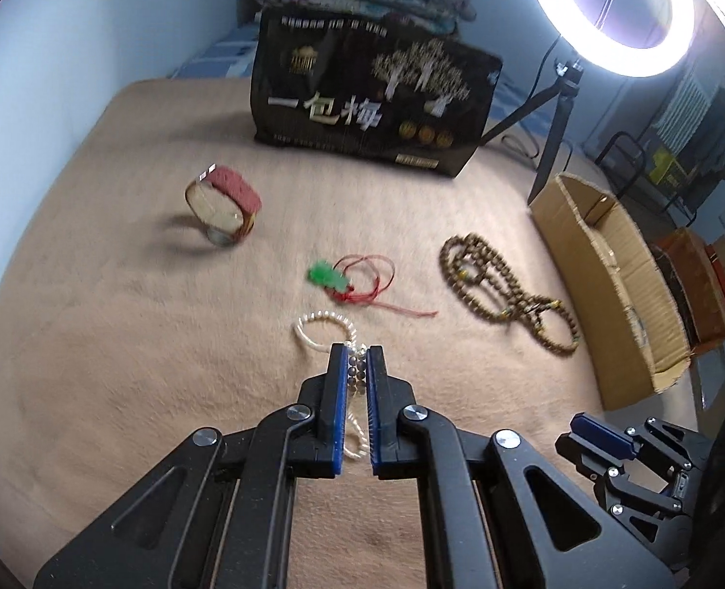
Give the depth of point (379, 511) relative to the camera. 14.4 cm
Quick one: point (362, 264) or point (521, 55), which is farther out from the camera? point (521, 55)
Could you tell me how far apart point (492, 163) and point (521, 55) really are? 147.9 cm
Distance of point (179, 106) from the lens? 28.2 cm
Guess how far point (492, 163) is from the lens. 35.9 cm
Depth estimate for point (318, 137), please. 26.9 cm
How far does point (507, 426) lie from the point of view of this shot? 18.3 cm
